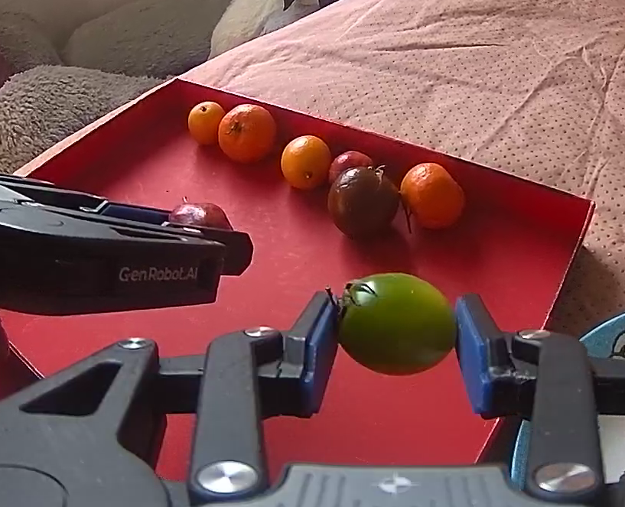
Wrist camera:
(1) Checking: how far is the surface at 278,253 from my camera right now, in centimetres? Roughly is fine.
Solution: It's 34cm away.
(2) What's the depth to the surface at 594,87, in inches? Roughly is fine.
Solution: Depth: 16in.
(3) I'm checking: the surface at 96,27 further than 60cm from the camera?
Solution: Yes
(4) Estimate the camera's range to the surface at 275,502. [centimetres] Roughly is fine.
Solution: It's 6cm away.
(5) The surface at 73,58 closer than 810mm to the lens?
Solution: No
